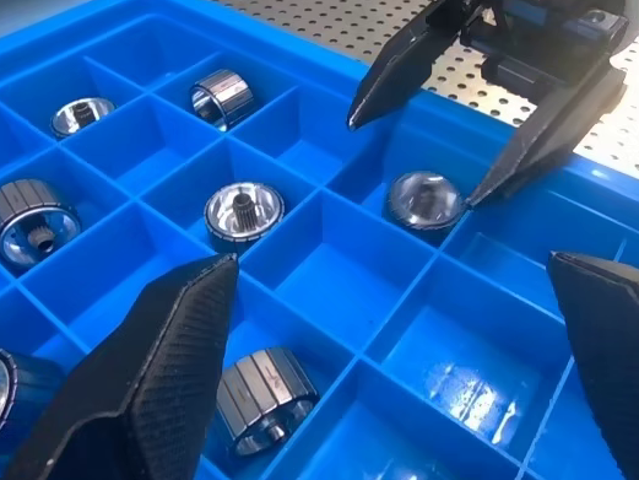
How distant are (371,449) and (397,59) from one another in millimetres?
149

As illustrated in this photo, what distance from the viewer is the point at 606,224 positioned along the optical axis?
0.178m

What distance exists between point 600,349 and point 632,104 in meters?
0.315

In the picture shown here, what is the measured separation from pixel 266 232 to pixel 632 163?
23.3 centimetres

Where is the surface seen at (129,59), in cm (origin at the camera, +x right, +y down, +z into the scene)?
(-11.0, -10.5, 27.9)

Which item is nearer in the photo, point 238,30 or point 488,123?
point 488,123

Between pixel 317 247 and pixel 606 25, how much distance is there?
0.464 feet

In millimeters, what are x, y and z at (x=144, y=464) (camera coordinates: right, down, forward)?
(-22, 29, 63)

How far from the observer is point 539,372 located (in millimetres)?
178

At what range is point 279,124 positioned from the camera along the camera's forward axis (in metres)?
0.246

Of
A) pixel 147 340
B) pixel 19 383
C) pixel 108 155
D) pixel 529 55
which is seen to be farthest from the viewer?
pixel 108 155

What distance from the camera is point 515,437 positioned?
0.533 feet

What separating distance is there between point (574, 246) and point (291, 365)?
12.6 cm

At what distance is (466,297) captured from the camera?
0.590 ft

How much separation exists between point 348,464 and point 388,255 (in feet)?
0.259

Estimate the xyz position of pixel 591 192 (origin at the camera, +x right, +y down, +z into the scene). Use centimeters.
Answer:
(10.3, -1.8, 17.6)

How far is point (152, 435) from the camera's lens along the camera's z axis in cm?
6.4

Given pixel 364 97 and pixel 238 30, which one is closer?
pixel 364 97

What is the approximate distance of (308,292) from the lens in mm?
207

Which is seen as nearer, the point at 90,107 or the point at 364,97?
the point at 364,97

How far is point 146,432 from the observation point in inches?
2.47

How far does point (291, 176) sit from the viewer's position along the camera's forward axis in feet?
0.674

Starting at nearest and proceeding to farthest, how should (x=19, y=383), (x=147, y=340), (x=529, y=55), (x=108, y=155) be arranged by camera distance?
(x=147, y=340) < (x=19, y=383) < (x=529, y=55) < (x=108, y=155)
